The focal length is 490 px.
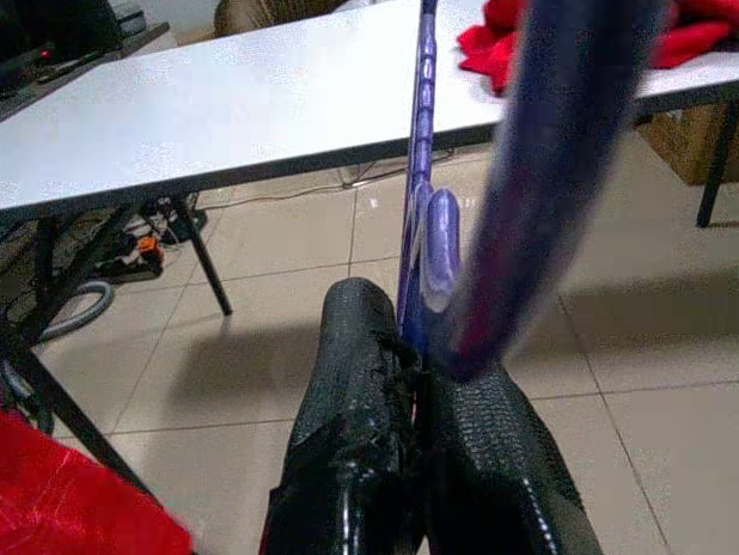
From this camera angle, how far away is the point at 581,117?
64mm

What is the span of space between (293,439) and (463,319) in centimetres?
2.9

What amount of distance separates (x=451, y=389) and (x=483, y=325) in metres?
0.010

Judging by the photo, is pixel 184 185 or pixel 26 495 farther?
pixel 184 185

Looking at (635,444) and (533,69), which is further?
(635,444)

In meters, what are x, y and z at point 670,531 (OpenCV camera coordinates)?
(0.449, 0.379, 0.728)

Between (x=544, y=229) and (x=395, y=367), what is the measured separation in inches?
1.14

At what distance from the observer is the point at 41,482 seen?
291mm

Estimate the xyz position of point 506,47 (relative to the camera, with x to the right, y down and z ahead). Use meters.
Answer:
(0.122, -0.204, 0.427)

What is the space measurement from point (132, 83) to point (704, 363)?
44.47 inches

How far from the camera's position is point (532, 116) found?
0.066 meters

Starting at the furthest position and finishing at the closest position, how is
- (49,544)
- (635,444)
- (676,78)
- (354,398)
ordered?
(635,444)
(676,78)
(49,544)
(354,398)

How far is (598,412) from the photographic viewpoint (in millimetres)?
882

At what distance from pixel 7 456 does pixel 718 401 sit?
3.289ft

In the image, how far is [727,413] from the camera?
0.830 metres

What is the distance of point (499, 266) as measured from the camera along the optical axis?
68 millimetres

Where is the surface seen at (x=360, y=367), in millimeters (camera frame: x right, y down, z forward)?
(-1, 13, 69)

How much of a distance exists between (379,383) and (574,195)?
1.47 inches

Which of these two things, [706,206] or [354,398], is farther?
[706,206]

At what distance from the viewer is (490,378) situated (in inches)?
2.80

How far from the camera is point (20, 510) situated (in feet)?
0.889

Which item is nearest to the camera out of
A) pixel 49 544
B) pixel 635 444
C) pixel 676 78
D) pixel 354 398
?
pixel 354 398

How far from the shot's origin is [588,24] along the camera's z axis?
62 mm
